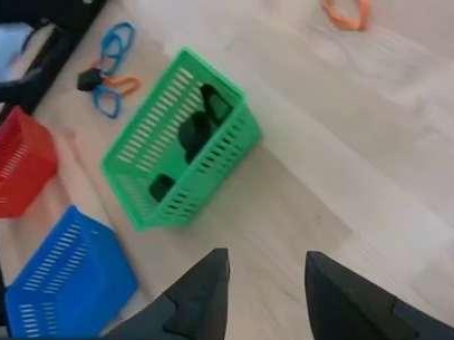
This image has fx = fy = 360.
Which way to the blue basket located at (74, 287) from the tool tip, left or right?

Left.

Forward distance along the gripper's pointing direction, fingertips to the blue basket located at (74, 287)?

0.279 meters.

